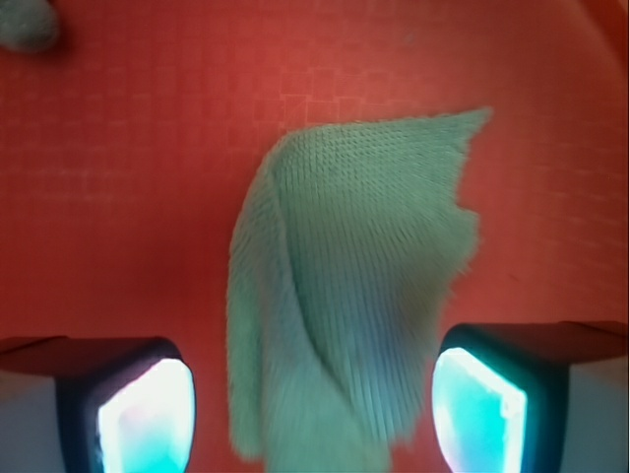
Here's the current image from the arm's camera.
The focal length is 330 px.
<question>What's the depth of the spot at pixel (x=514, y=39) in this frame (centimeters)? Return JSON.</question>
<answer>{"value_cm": 9.6}</answer>
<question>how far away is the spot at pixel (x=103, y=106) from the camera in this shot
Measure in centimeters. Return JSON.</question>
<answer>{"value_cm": 10.1}</answer>
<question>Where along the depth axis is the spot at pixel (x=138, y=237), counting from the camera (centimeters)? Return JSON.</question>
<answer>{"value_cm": 10.9}</answer>
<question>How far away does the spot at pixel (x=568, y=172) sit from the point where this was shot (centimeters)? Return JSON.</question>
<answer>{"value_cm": 10.5}</answer>
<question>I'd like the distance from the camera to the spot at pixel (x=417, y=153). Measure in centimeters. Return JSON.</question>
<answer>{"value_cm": 9.9}</answer>
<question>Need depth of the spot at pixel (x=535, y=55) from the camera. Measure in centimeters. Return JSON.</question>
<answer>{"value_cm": 9.7}</answer>
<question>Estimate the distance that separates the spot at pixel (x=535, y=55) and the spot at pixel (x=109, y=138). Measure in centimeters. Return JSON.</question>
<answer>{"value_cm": 14.2}</answer>
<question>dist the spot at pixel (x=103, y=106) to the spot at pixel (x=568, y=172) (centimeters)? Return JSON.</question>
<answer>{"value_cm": 15.8}</answer>
